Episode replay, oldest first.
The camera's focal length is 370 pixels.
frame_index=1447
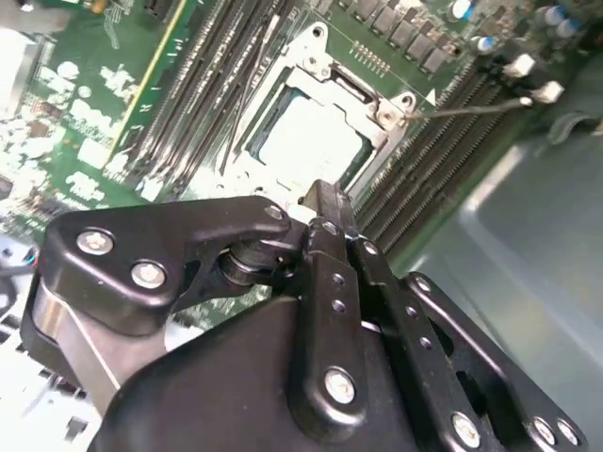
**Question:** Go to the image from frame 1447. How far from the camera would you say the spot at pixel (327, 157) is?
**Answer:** The range from the camera to the spot at pixel (327, 157) is 0.198 metres.

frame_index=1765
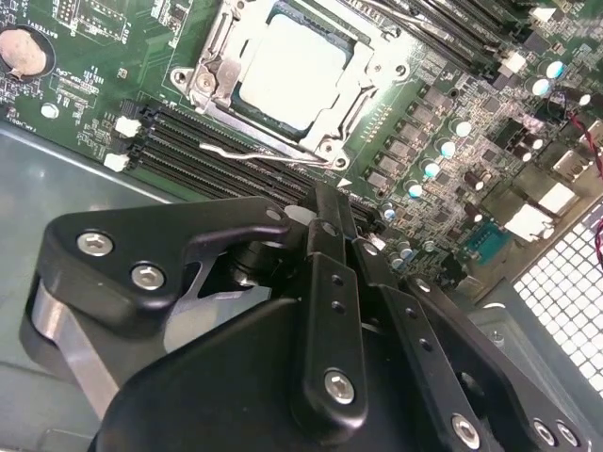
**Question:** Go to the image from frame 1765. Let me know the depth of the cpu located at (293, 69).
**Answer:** The distance from the camera to the cpu located at (293, 69) is 0.178 metres.

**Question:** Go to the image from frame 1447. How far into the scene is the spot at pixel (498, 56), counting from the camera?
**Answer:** The spot at pixel (498, 56) has a depth from the camera of 0.173 metres.

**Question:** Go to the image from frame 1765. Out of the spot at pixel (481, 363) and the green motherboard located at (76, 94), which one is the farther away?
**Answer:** Comparing the spot at pixel (481, 363) with the green motherboard located at (76, 94), the object at greater depth is the green motherboard located at (76, 94).

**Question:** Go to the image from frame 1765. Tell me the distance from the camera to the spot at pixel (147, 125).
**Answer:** The camera sees the spot at pixel (147, 125) at a depth of 0.186 metres.

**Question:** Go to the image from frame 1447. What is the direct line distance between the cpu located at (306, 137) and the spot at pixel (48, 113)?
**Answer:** Going straight from the cpu located at (306, 137) to the spot at pixel (48, 113) covers 0.135 metres.

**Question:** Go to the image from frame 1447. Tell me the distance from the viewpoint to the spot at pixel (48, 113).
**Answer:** Seen from the camera, the spot at pixel (48, 113) lies at a depth of 0.192 metres.

